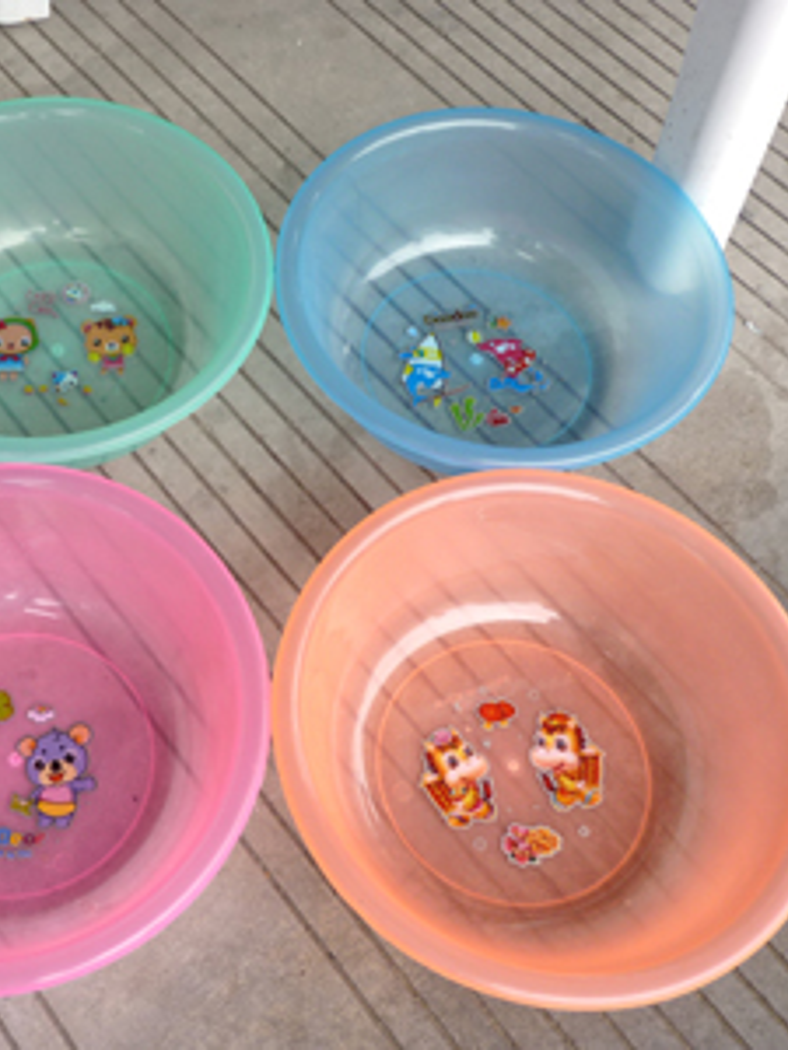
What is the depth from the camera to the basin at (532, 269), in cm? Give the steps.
Edge pixels: (275, 295), (734, 295)
Real span across the line of sight ~ 34.4 cm
Span in pixels = 734 - 275 = 459 px
Focal length ~ 1170 px
Depth = focal length * real span / span in pixels = 1170 * 34.4 / 459 = 87.7 cm
